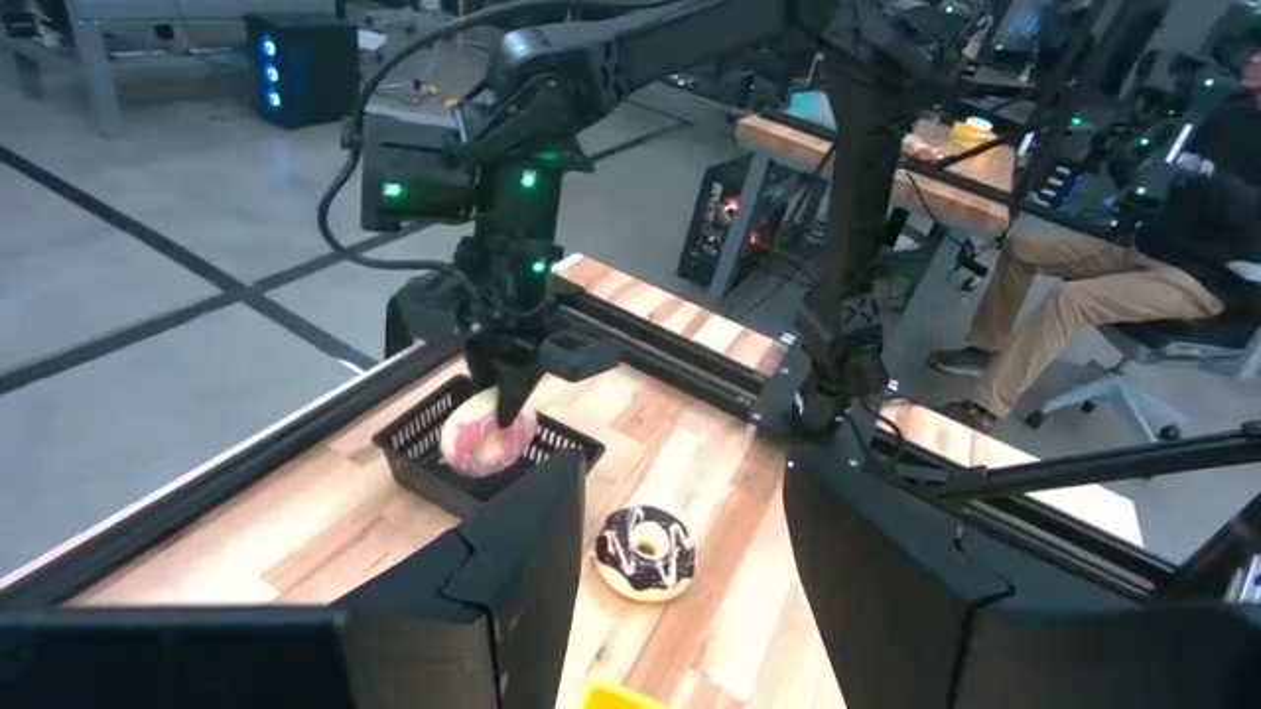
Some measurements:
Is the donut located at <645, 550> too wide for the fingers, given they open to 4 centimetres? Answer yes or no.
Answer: Yes.
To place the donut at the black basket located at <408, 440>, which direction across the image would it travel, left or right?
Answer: Left.
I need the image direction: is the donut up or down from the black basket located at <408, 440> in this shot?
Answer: Down.
